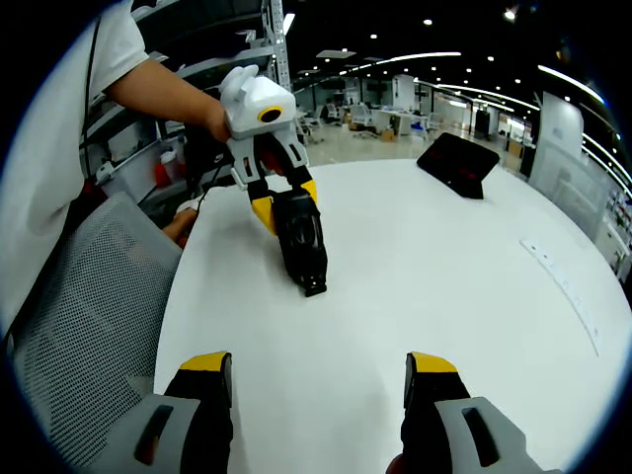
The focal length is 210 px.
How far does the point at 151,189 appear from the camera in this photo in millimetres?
843

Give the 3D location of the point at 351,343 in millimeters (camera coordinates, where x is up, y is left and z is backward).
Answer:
(-81, -29, -170)

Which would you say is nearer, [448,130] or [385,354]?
[385,354]

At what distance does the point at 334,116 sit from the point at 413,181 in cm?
503.6

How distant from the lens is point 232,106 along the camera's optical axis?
176 millimetres

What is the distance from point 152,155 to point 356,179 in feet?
3.589

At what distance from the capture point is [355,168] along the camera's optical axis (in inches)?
19.64

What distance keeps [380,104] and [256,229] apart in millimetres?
5799

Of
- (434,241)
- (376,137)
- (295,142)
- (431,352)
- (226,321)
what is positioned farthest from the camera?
(376,137)

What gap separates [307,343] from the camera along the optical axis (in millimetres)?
173

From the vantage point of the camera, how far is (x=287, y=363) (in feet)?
0.519

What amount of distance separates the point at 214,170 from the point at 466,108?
6028mm

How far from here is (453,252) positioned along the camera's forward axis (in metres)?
0.247

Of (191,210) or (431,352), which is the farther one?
(191,210)

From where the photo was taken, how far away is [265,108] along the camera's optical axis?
0.170 m

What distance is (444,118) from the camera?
3896mm

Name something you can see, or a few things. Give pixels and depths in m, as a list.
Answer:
- hair clipper [301, 238]: 0.198 m

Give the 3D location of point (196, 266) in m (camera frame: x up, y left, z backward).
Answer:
(-0.022, 0.174, -0.260)
